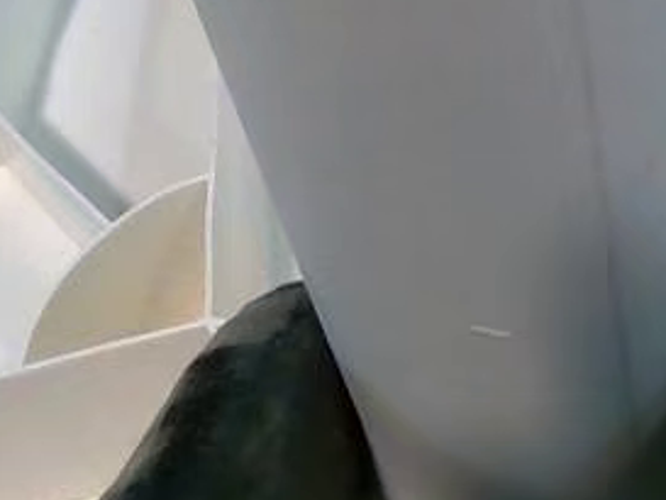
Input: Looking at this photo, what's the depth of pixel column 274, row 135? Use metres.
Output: Pixel column 274, row 135 sits 0.066 m from the camera.
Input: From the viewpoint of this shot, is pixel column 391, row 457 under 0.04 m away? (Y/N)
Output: N
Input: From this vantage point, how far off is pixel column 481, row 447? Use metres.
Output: Pixel column 481, row 447 lies at roughly 0.073 m from the camera.
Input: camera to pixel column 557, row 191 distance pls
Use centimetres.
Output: The z-distance from the camera to pixel column 557, row 191 is 6.0 cm.
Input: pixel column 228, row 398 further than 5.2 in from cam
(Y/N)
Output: N
